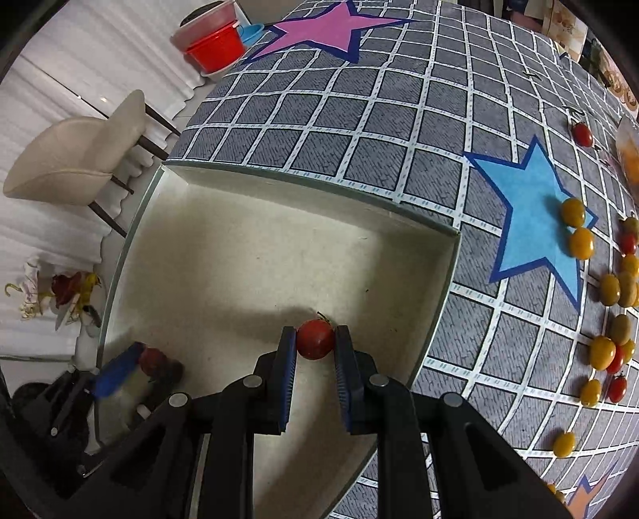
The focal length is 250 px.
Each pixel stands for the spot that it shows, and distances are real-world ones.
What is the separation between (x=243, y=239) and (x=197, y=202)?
0.061 meters

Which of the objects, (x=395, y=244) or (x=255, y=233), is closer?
(x=395, y=244)

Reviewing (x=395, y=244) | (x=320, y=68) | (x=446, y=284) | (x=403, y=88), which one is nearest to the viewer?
(x=446, y=284)

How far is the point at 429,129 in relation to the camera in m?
0.137

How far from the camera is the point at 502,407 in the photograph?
95mm

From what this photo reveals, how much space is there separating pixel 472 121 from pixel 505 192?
63 millimetres

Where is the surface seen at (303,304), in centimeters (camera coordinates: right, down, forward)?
(-0.6, 1.8, 13.6)

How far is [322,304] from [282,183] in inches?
2.72

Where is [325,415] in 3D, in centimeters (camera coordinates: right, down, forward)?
(0.6, 8.0, 12.1)

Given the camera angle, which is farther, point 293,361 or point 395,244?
point 395,244

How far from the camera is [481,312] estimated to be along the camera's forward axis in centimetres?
11.1

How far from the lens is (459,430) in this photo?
0.050 meters

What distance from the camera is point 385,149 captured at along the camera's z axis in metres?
0.143

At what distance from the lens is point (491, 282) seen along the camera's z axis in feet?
0.369

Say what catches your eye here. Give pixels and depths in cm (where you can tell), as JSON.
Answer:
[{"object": "tray", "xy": [319, 192], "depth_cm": 11.7}, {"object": "blue star", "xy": [530, 224]}]

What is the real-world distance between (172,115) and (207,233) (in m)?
1.507

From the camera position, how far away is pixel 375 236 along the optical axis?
0.132 metres

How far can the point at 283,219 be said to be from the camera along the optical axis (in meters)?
0.150
